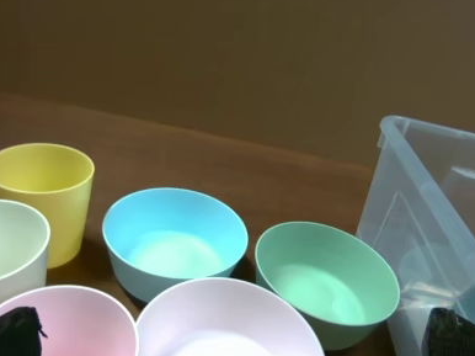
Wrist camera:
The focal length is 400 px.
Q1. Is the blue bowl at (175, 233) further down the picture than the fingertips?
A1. no

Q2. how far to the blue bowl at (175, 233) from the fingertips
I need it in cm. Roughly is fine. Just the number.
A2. 30

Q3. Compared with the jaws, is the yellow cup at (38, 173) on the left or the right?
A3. left

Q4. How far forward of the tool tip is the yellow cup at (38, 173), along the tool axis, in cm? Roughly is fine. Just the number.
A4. 23

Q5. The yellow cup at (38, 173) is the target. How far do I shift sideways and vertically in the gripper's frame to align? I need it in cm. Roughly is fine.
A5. 16 left / 7 down

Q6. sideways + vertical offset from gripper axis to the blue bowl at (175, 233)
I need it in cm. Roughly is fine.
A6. 6 left / 14 down

